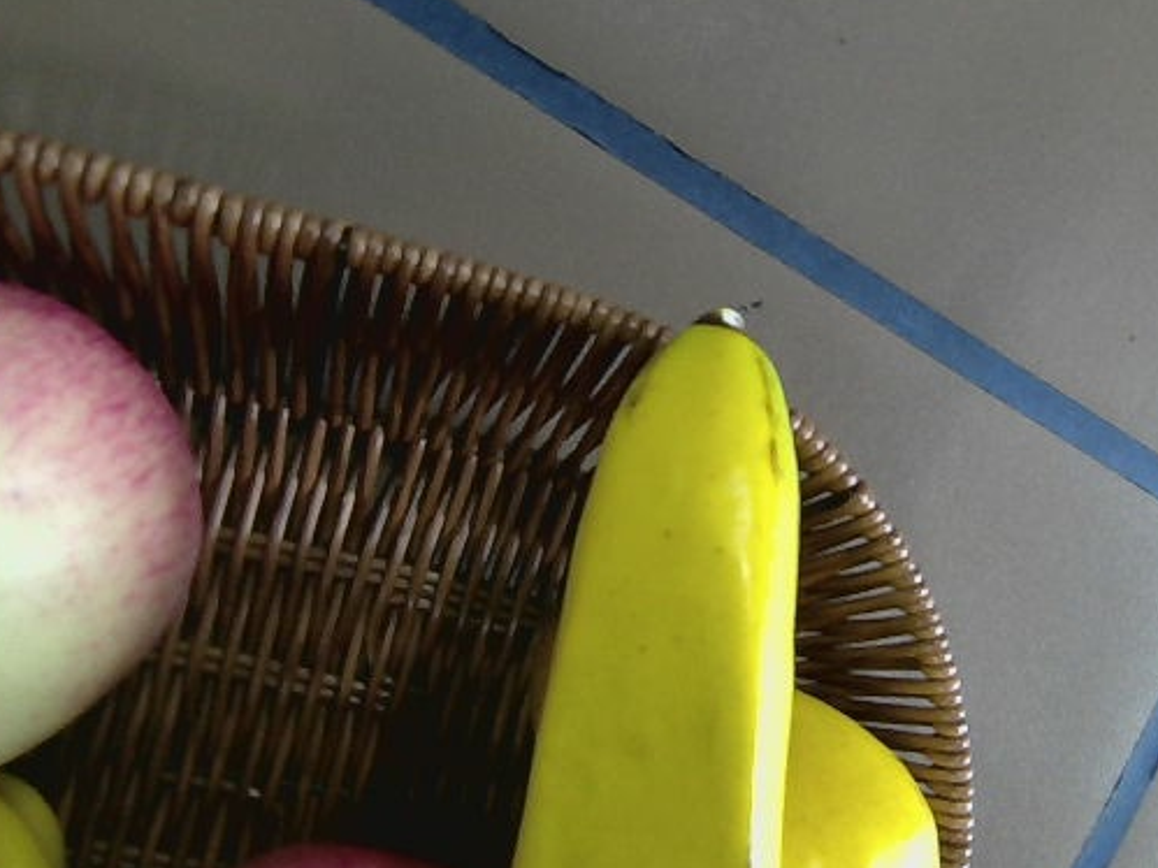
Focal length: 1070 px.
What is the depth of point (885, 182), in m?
0.257
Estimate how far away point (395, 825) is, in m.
0.227
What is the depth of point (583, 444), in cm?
22.4
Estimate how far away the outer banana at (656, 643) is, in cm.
16.4
